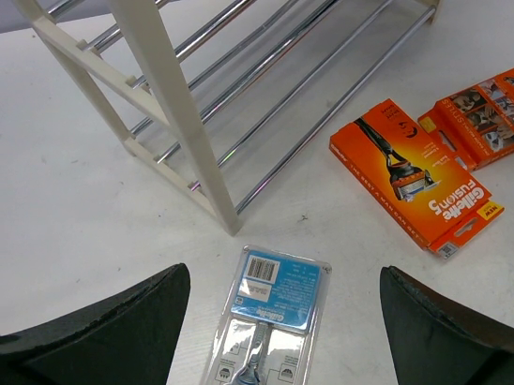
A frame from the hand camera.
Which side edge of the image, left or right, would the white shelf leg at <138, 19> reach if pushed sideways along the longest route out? right
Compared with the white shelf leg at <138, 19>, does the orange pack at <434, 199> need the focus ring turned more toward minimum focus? no
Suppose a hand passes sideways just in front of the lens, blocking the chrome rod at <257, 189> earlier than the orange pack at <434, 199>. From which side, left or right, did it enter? left
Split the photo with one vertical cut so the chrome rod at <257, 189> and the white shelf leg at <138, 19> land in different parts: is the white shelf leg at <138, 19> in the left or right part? left
